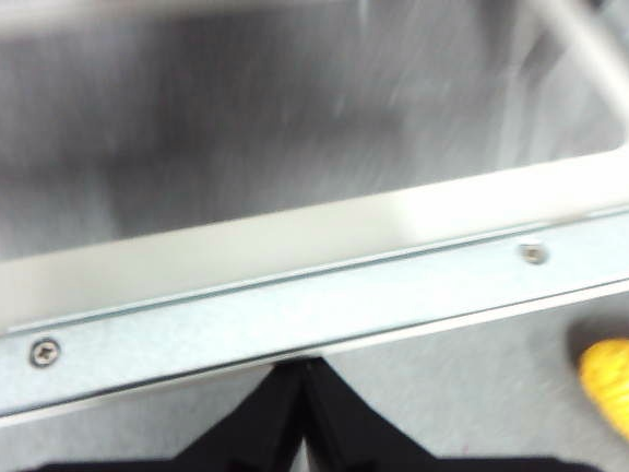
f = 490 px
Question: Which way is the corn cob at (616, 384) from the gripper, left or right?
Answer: Right.

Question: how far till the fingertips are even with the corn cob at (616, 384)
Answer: 100 millimeters.

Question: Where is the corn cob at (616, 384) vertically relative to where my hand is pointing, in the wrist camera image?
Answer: 68 millimeters down.

